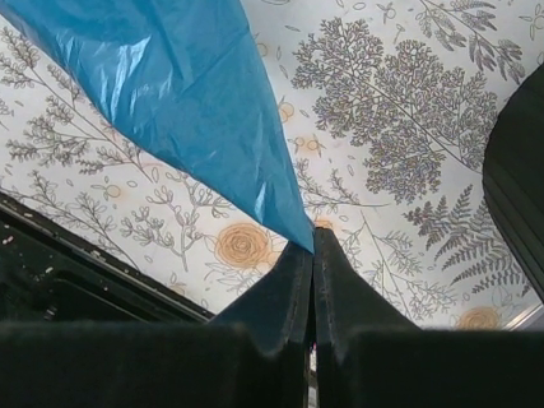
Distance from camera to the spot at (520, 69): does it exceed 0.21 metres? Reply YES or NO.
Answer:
YES
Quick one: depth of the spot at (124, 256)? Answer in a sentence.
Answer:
The picture puts the spot at (124, 256) at a depth of 0.375 metres.
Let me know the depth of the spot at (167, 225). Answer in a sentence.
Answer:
The distance between the camera and the spot at (167, 225) comes out to 0.362 metres.
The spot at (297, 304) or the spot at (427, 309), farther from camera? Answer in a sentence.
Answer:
Of the spot at (297, 304) and the spot at (427, 309), the more remote from the camera is the spot at (427, 309).
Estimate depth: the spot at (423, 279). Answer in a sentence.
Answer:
Along the camera's viewing axis, the spot at (423, 279) is 0.395 metres out.
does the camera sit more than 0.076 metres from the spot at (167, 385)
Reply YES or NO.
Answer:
NO
